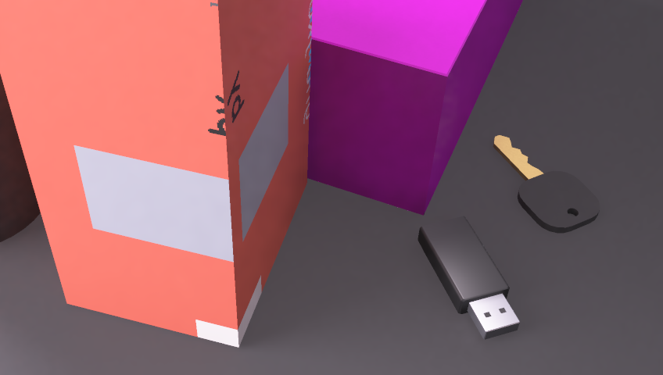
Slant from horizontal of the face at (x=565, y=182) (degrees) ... 0
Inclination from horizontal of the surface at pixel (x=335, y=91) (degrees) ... 90
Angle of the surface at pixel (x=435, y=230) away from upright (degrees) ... 89
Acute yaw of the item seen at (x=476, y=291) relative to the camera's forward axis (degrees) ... 22
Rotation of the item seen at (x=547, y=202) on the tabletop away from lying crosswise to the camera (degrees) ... 62
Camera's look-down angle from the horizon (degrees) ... 45
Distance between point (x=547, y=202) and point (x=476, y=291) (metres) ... 0.05
